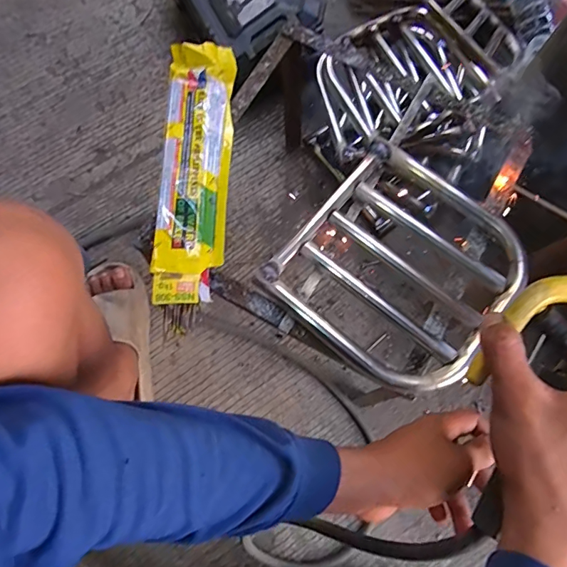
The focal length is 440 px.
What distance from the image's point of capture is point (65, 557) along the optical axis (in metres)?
0.255

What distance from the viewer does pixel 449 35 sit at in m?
0.790

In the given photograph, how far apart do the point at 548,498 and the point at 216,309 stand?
0.613m

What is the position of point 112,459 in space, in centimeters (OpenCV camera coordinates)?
(-9.5, 9.8, 24.7)

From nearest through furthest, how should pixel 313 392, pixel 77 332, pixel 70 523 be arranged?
pixel 70 523 < pixel 77 332 < pixel 313 392

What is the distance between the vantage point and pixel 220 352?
30.93 inches

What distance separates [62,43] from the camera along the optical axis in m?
0.957

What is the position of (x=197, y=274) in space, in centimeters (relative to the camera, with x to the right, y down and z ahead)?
(-9.4, -1.0, 48.4)

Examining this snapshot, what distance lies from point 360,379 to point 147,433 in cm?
54.2

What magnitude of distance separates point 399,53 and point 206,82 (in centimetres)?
46.7

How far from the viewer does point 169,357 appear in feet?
2.577

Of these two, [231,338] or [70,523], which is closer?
[70,523]

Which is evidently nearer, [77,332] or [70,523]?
[70,523]

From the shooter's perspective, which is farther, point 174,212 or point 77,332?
point 174,212

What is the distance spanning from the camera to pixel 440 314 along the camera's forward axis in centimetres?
50.8

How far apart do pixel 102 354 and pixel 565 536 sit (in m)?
0.373

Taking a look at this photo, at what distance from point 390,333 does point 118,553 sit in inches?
22.41

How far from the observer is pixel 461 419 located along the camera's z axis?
0.381 meters

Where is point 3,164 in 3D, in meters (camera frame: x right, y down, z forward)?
(-0.559, -0.238, 0.885)

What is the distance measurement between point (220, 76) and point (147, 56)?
1.591ft

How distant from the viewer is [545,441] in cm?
26.3

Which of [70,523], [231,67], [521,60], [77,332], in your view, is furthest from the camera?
[521,60]

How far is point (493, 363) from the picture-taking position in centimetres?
28.5
